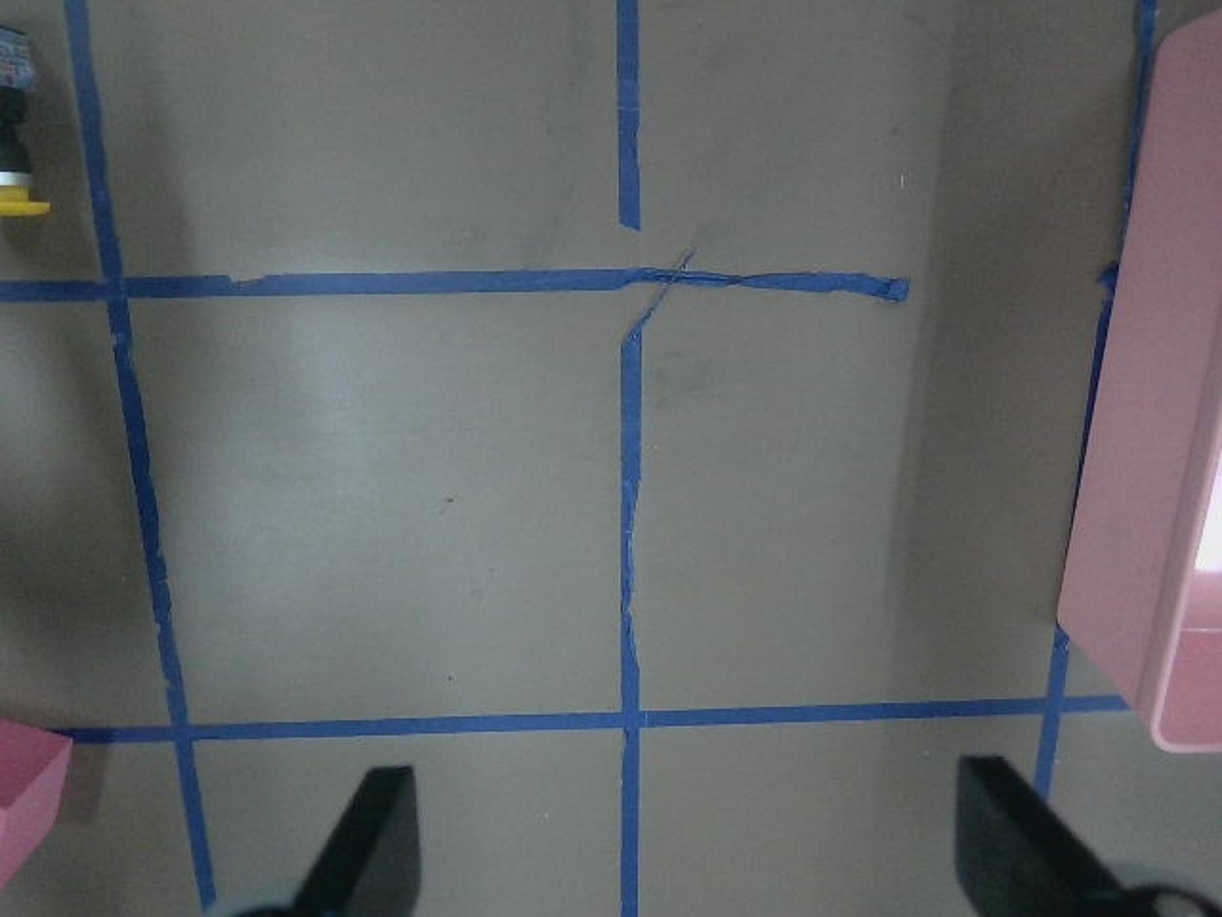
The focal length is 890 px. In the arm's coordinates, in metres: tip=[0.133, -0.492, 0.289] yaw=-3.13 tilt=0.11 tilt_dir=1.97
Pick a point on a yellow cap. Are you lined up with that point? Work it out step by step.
Yellow cap: pixel (14, 199)
Spot straight below the gripper: (618, 458)
Error right in the picture ≈ -0.261 m
Error up in the picture ≈ 0.129 m
Picture right, in the arm's axes = (cos(yaw), sin(yaw)) = (cos(-3.13), sin(-3.13)) = (-1.000, -0.012)
Picture up, in the arm's axes = (-sin(yaw), cos(yaw)) = (0.012, -1.000)
Move = error right × picture right + error up × picture up = -0.261 × (-1.000, -0.012) + 0.129 × (0.012, -1.000) = (0.263, -0.126) m
Goal = tip + move = (0.133, -0.492) + (0.263, -0.126) = (0.396, -0.618) m
Length of the move = √(0.263² + (-0.126)²) = 0.292 m
Lined up (within 0.02 m)? 0.292 ≥ 0.02, so no
